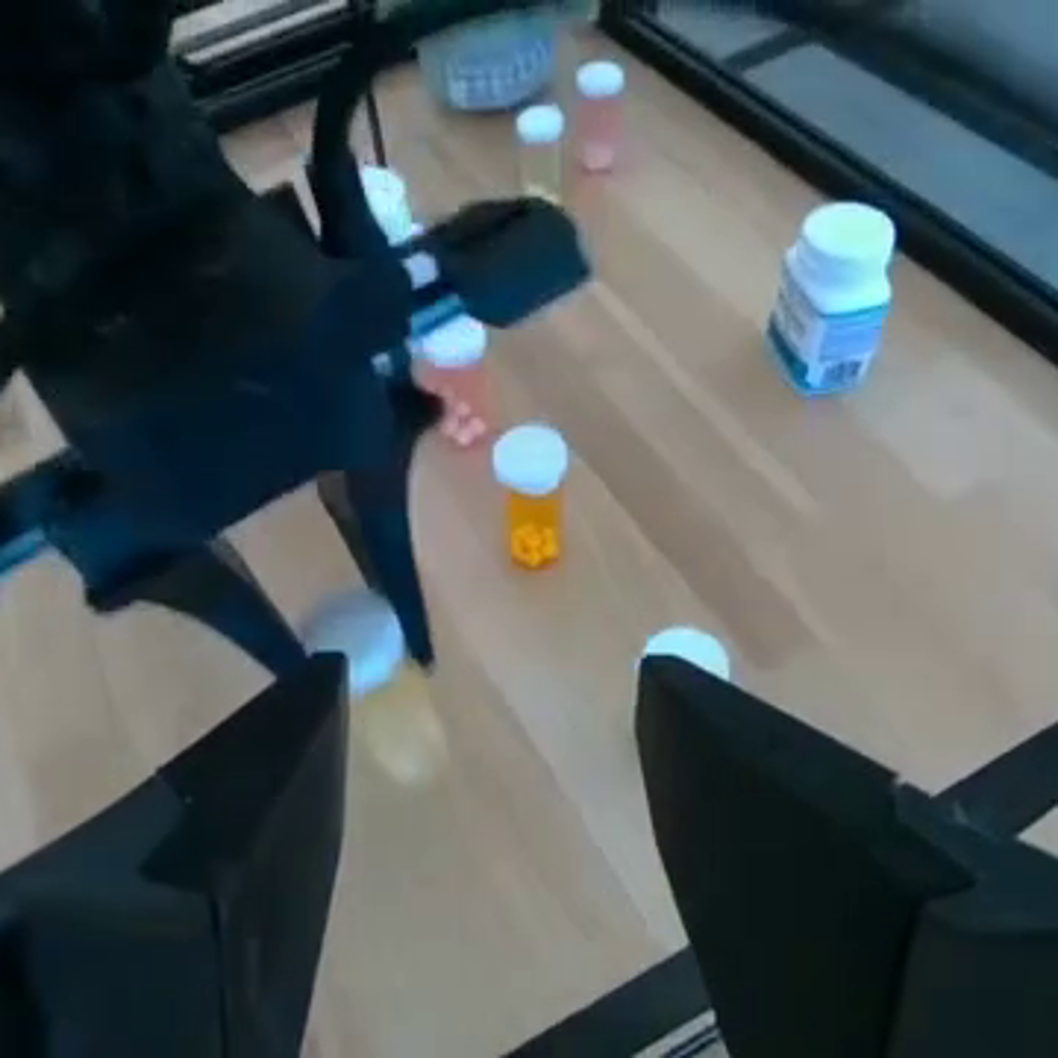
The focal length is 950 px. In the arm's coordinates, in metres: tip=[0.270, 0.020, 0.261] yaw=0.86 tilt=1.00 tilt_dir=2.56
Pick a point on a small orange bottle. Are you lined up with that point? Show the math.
Small orange bottle: at (533, 451)
Spot straight below the gripper: (581, 1014)
Error right in the image ≈ 0.002 m
Error up in the image ≈ 0.177 m
Image right, in the arm's axes = (cos(yaw), sin(yaw)) = (cos(0.86), sin(0.86)) = (0.652, 0.758)
Image up, in the arm's axes = (-sin(yaw), cos(yaw)) = (-0.758, 0.652)
Move = error right × image right + error up × image up = 0.002 × (0.652, 0.758) + 0.177 × (-0.758, 0.652) = (-0.133, 0.117) m
Target = tip + move = (0.270, 0.020) + (-0.133, 0.117) = (0.137, 0.137) m
Distance to move = √((-0.133)² + 0.117²) = 0.177 m
Lined up (within 0.02 m)? 0.177 ≥ 0.02, so no
